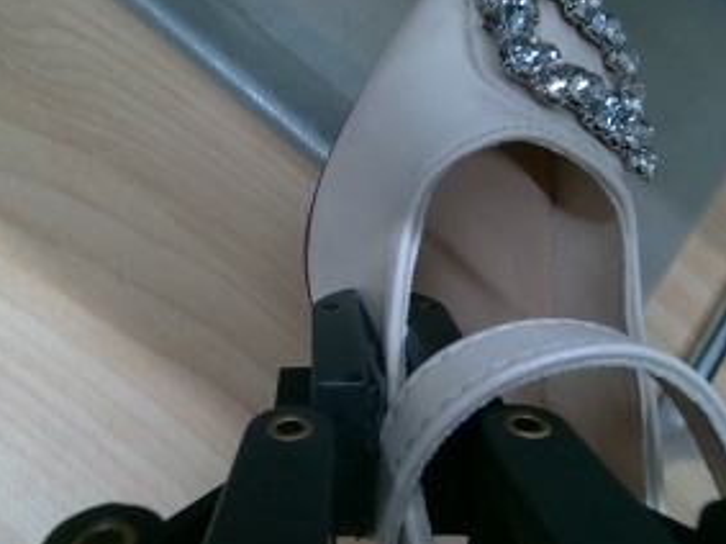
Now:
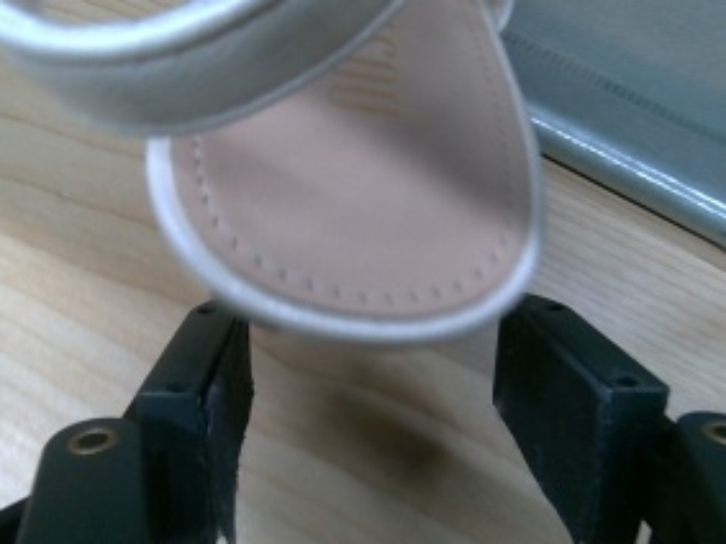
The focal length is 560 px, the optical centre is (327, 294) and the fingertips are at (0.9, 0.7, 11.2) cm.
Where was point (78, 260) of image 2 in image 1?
[130, 331]
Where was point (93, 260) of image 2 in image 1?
[142, 333]
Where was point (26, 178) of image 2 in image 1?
[95, 257]
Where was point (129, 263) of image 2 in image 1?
[170, 340]
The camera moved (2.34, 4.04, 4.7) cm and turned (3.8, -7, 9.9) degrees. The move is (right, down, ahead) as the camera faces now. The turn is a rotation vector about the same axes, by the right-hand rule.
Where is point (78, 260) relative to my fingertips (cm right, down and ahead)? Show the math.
Match in image 1: (130, 331)
Lens distortion: small
Corrected for the turn = (130, 331) rotated by (-3.8, 7, -9.9) degrees = (215, 393)
Parallax in x = 215 - 78 = 137 px
Pixels from centre = 215 - 327 = -112 px
Depth = (focal length * move right - pixels from centre * move ahead) / parallax = (560 * 2.34 - (-112) * 4.7) / 137 = (1310.4 - (-526.4)) / 137 = 1836.8 / 137 = 13.4 cm
Right of the camera = (x - centre x) * depth / focal length = (78 - 327) * 13.4 / 560 = -6.0 cm
Down from the camera = (y - centre y) * depth / focal length = (260 - 294) * 13.4 / 560 = -0.8 cm
Offset = (right, down, depth) - fingertips = (-6.0, -0.8, 13.4) - (0.9, 0.7, 11.2) = (-6.9, -1.5, 2.2) cm
Between the fingers? no
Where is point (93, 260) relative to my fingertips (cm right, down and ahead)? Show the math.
Match in image 1: (142, 333)
Lens distortion: small
Corrected for the turn = (142, 333) rotated by (-3.8, 7, -9.9) degrees = (226, 393)
Parallax in x = 226 - 93 = 133 px
Pixels from centre = 226 - 327 = -101 px
Depth = (focal length * move right - pixels from centre * move ahead) / parallax = (560 * 2.34 - (-101) * 4.7) / 133 = (1310.4 - (-474.7)) / 133 = 1785.1 / 133 = 13.4 cm
Right of the camera = (x - centre x) * depth / focal length = (93 - 327) * 13.4 / 560 = -5.6 cm
Down from the camera = (y - centre y) * depth / focal length = (260 - 294) * 13.4 / 560 = -0.8 cm
Offset = (right, down, depth) - fingertips = (-5.6, -0.8, 13.4) - (0.9, 0.7, 11.2) = (-6.5, -1.5, 2.2) cm
Between the fingers? no
